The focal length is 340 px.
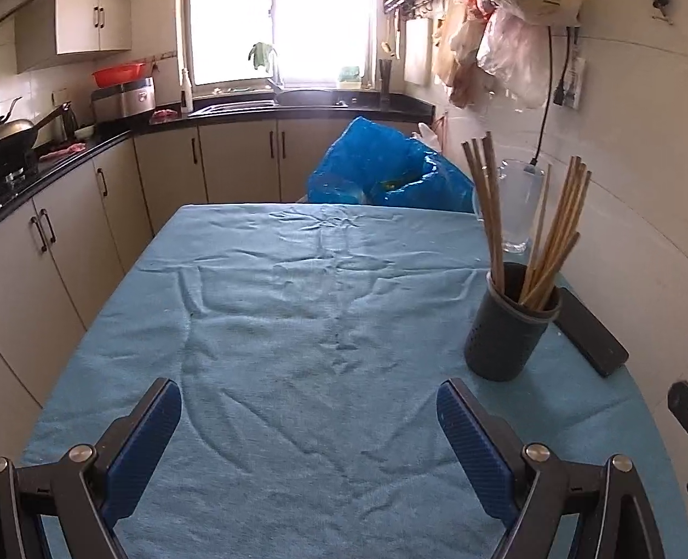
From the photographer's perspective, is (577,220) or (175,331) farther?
(175,331)

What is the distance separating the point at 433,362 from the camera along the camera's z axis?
1.105 feet

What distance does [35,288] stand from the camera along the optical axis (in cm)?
72.0

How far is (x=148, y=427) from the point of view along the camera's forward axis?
80 millimetres

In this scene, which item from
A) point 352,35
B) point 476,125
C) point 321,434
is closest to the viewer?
point 321,434

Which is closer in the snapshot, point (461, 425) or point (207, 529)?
point (461, 425)

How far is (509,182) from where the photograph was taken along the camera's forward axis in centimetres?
50.2

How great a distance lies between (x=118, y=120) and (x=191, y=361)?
4.995 ft

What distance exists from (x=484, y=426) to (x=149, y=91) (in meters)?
1.792

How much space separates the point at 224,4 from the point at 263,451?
7.423 feet

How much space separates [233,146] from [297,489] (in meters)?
1.482

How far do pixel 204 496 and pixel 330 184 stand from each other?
0.733 meters

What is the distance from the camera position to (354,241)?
52.6 centimetres

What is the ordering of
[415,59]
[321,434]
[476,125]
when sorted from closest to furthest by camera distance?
[321,434] → [476,125] → [415,59]

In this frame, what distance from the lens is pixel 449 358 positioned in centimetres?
34.4

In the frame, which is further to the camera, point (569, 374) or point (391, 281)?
point (391, 281)

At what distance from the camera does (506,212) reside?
1.727 feet

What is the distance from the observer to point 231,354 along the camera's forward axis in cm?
32.3

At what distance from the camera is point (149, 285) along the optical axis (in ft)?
1.317

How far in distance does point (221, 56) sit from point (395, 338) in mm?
2091

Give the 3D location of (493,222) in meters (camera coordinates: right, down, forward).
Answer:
(0.131, -0.049, 0.270)

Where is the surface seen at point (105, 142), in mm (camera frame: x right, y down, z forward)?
(-978, -589, 1064)

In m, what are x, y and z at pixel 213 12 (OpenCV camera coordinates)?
(-0.736, -1.646, 1.460)
